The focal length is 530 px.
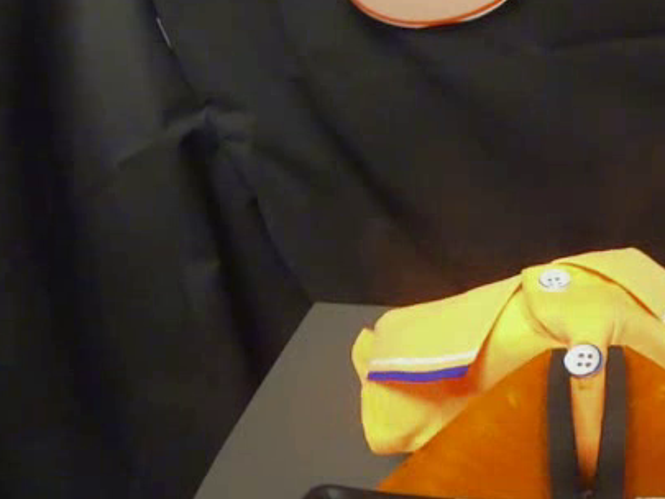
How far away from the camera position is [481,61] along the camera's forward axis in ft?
2.083

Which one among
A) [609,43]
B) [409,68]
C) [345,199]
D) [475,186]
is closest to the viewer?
[609,43]

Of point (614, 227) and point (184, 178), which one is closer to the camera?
point (614, 227)

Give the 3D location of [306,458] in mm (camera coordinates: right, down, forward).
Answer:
(-35, 154, 321)

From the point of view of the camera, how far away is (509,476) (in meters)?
0.095

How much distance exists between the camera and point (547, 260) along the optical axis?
32.38 inches

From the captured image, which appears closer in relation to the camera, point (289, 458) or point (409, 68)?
point (289, 458)

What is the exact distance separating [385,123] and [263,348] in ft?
1.733

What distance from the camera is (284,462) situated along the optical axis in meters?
0.324

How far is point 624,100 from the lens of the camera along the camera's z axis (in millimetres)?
575

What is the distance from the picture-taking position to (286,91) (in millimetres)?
817

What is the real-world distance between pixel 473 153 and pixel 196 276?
517 mm

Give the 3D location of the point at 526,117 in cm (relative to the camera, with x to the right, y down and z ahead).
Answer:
(26.1, -20.6, 66.0)

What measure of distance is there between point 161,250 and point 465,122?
0.534m

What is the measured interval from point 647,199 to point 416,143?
361 mm

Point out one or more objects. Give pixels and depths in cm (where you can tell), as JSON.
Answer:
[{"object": "grey counter", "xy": [278, 435], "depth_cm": 34.6}, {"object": "yellow shirt", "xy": [570, 330]}]

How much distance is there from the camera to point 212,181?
0.897m

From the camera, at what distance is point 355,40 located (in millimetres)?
709
